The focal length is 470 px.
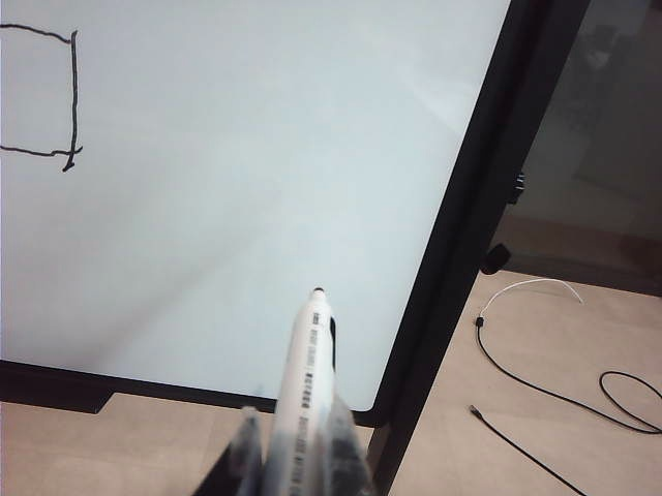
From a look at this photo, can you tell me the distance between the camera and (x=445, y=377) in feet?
4.839

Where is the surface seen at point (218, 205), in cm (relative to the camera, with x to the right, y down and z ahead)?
(-7.8, -2.7, 31.0)

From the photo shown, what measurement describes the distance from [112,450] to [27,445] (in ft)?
0.583

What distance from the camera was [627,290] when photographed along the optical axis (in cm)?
231.8

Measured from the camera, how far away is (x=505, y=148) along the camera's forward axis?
27.8 cm

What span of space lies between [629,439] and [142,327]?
155.6cm

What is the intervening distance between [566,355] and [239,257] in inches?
67.40

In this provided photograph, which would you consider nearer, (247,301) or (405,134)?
(405,134)

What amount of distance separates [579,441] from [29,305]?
146.4cm

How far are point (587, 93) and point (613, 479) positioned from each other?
1.383m

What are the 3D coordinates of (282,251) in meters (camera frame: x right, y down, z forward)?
(-0.038, 0.004, 0.327)

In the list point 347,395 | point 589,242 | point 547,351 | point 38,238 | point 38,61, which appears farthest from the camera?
point 589,242

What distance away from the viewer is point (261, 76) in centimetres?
27.3

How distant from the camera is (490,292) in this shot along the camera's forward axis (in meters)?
2.030

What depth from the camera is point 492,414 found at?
137.5 cm

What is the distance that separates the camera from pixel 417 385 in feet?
1.218

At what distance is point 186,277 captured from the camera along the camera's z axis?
33.6 centimetres

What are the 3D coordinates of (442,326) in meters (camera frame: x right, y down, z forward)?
(0.076, 0.058, 0.342)

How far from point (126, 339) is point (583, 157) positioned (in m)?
2.066

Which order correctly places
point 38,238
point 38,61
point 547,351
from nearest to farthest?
1. point 38,61
2. point 38,238
3. point 547,351

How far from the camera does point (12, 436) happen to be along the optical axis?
1.035 meters

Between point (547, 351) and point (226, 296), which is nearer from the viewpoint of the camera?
point (226, 296)

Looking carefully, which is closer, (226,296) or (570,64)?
(226,296)
